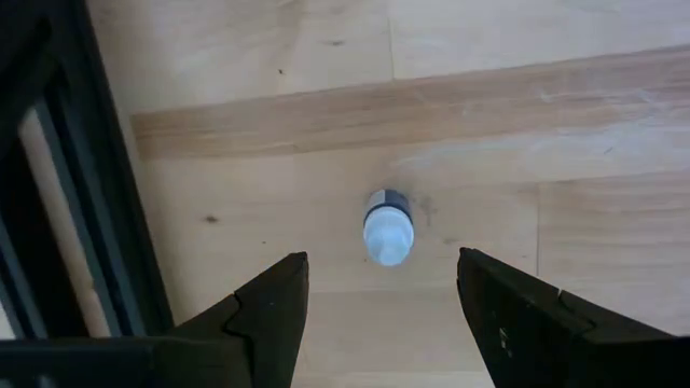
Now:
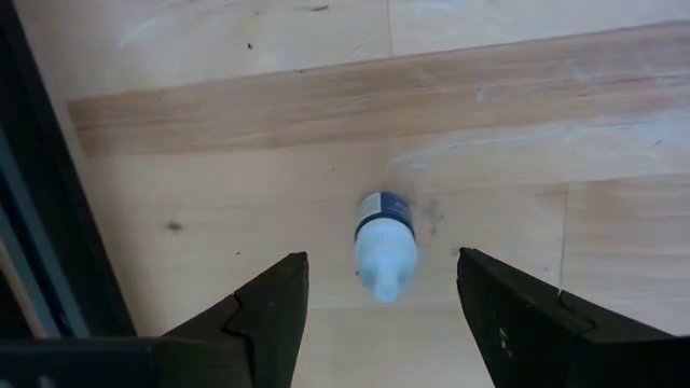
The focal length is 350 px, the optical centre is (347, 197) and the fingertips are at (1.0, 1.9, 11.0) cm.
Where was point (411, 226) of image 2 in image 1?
[410, 217]
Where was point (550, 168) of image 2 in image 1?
[524, 170]
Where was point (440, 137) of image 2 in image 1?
[433, 144]
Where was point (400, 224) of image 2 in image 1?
[400, 211]
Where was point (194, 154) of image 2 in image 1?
[232, 158]
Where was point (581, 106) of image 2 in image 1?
[547, 120]
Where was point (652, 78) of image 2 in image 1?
[601, 98]
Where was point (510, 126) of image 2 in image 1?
[490, 136]
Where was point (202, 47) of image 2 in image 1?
[242, 73]
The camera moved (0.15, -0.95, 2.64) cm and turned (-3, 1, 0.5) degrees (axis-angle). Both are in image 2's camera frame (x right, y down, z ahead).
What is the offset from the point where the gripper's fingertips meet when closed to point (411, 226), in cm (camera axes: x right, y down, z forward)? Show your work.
Same point in image 1: (410, 217)
Lens distortion: small
Without the rotation = (410, 217) rotated by (3, -1, -0.5) degrees = (404, 198)
Disparity in y = 198 - 226 = -28 px
Pixels from centre = 198 - 197 = 1 px
Depth = (focal length * move down - pixels from centre * move ahead) / disparity = (350 * (-0.95) - 1 * 2.64) / (-28) = (-332.5 - 2.64) / (-28) = -335.14 / (-28) = 12.0 cm
Right of the camera = (x - centre x) * depth / focal length = (411 - 347) * 12.0 / 350 = 2.2 cm
Down from the camera = (y - centre y) * depth / focal length = (226 - 197) * 12.0 / 350 = 1.0 cm
Offset = (right, down, depth) - fingertips = (2.2, 1.0, 12.0) - (1.0, 1.9, 11.0) = (1.2, -0.9, 1.0) cm
Would closing now pinch that exact spot? maybe
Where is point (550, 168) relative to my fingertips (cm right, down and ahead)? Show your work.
Same point in image 1: (524, 170)
Lens distortion: small
Without the rotation = (524, 170) rotated by (3, -1, -0.5) degrees = (517, 150)
Disparity in x = 517 - 550 = -33 px
Pixels from centre = 517 - 347 = 170 px
Depth = (focal length * move right - pixels from centre * move ahead) / disparity = (350 * 0.15 - 170 * 2.64) / (-33) = (52.5 - 448.8) / (-33) = -396.3 / (-33) = 12.0 cm
Right of the camera = (x - centre x) * depth / focal length = (550 - 347) * 12.0 / 350 = 7.0 cm
Down from the camera = (y - centre y) * depth / focal length = (168 - 197) * 12.0 / 350 = -1.0 cm
Offset = (right, down, depth) - fingertips = (7.0, -1.0, 12.0) - (1.0, 1.9, 11.0) = (6.0, -2.9, 1.0) cm
Would closing now pinch that exact spot? no
